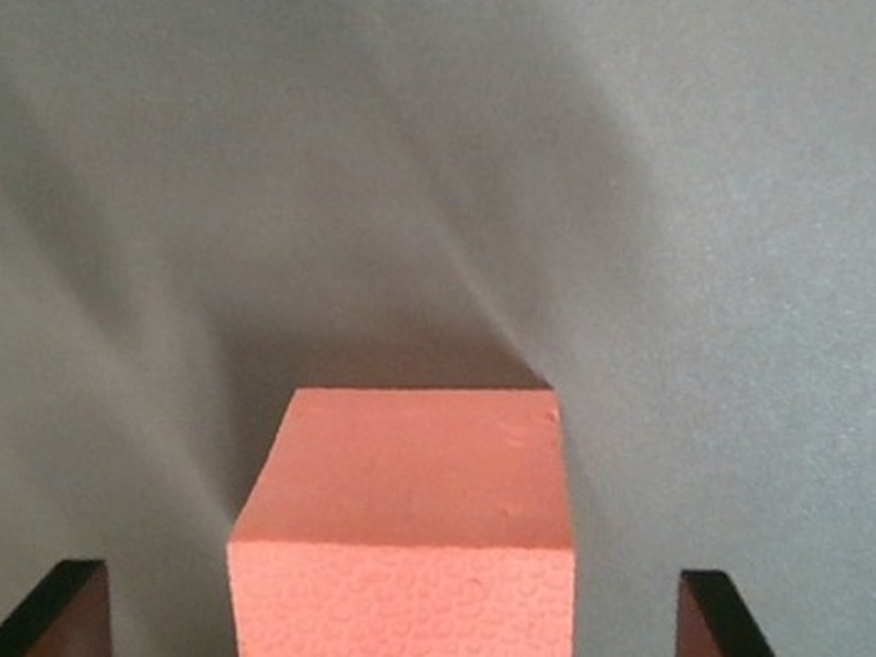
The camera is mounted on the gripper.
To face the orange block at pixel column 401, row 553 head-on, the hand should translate 1 mm right and 13 mm up.
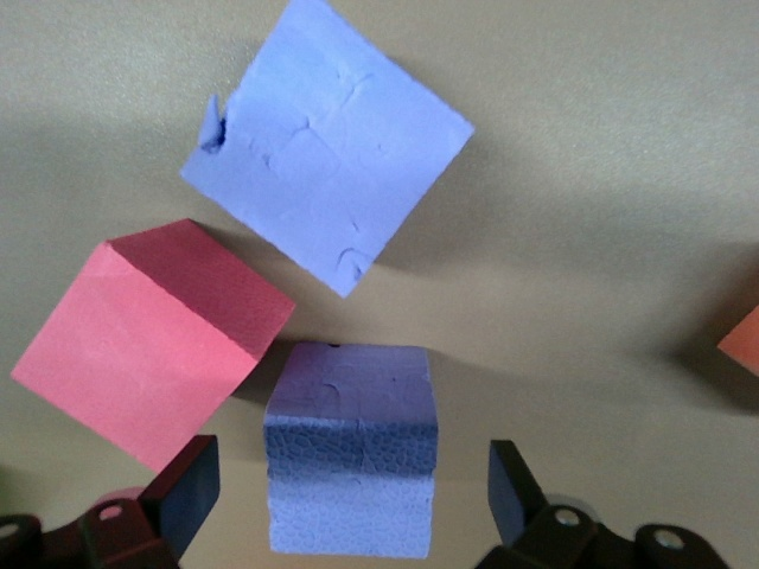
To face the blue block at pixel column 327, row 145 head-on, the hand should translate 5 mm left and 105 mm up.
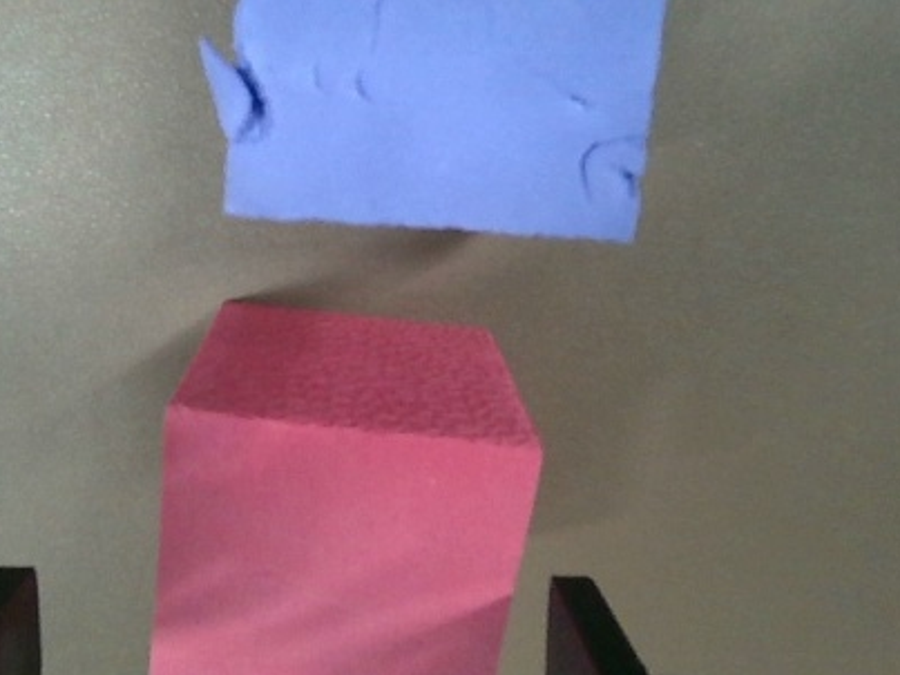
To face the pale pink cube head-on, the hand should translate 11 mm right and 39 mm up.
